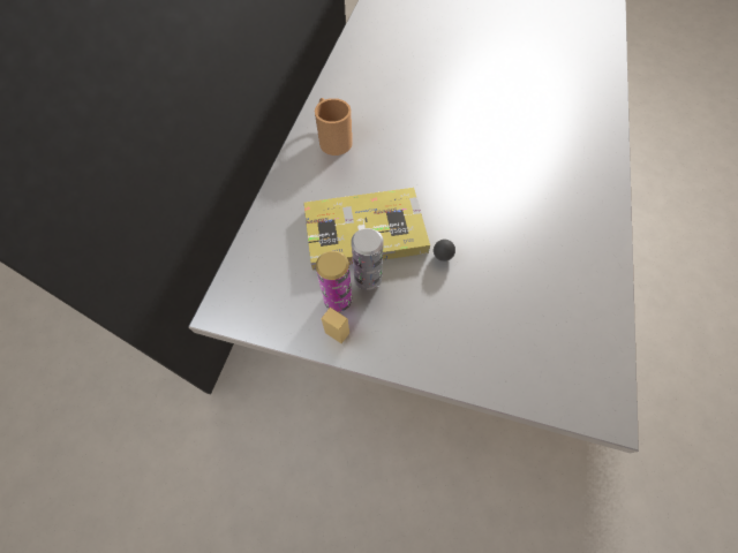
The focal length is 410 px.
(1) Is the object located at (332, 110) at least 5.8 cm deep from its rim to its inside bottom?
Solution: yes
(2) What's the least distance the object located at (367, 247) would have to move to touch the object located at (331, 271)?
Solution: 1.8 cm
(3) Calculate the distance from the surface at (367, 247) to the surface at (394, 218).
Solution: 17.8 cm
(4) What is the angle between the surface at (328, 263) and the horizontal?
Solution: 0 deg
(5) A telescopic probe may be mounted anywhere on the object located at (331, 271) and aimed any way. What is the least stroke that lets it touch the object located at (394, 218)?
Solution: 4.4 cm
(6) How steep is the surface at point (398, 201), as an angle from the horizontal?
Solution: 0 deg
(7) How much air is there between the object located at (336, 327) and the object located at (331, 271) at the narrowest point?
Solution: 1.9 cm
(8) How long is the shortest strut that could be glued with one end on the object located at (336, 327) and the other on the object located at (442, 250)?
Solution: 21.9 cm
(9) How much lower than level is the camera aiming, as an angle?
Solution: 62 deg
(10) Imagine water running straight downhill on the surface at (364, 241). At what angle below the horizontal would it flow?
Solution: 0 deg
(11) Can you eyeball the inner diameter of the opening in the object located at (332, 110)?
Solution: 6.8 cm
